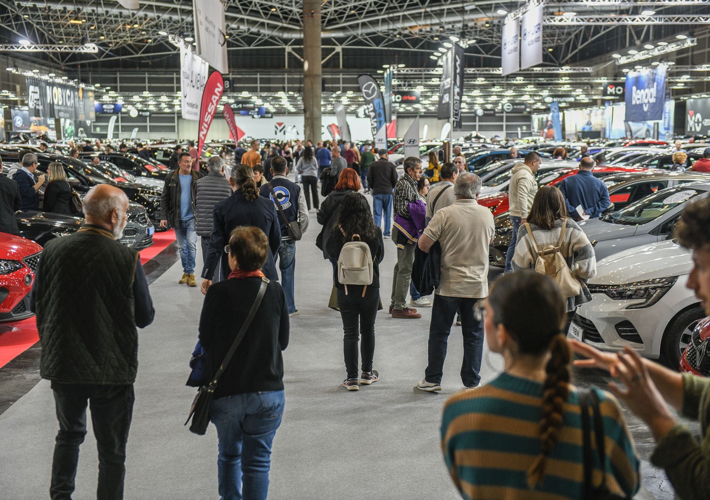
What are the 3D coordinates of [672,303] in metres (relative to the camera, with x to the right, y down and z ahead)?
(2.64, 0.44, 5.87)

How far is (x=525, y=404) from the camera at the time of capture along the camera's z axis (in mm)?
1704

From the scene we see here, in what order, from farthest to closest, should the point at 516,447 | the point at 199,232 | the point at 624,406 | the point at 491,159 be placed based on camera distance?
1. the point at 491,159
2. the point at 199,232
3. the point at 624,406
4. the point at 516,447

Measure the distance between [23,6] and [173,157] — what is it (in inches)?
949

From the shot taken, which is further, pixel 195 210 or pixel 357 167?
pixel 357 167

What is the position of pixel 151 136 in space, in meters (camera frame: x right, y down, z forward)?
(-21.48, -12.04, 74.69)

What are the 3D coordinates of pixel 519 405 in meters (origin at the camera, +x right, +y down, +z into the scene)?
(0.40, 0.37, 1.70)

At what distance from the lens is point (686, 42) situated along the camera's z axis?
113ft

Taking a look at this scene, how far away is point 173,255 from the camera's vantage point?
506 inches

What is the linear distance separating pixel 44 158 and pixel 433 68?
44403 mm

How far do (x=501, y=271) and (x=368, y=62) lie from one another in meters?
51.0

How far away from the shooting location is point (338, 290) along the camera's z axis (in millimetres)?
5738

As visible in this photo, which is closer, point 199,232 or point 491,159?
point 199,232

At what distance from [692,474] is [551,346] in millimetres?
433

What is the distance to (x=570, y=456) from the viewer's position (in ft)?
5.59

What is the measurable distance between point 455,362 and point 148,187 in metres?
11.3

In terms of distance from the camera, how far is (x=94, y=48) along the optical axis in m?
32.5

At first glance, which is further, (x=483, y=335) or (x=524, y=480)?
(x=483, y=335)

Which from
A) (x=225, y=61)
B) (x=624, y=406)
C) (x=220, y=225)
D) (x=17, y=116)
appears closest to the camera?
(x=624, y=406)

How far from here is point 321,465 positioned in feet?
14.4

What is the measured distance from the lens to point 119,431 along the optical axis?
346cm

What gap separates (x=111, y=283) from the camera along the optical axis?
11.0 feet

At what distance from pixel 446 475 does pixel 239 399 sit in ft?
5.41
